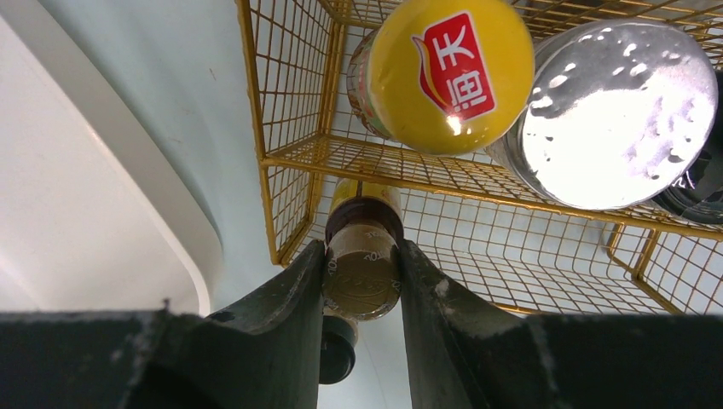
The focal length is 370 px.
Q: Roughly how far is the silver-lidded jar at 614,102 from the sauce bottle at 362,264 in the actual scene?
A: Straight line: 3.5 inches.
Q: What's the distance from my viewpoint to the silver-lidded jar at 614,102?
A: That's 4.1 inches.
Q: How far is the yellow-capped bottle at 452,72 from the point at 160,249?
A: approx 13.9 inches
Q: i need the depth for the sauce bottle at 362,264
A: Depth: 4.8 inches.
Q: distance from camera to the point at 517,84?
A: The point at 517,84 sits about 2.8 inches away.
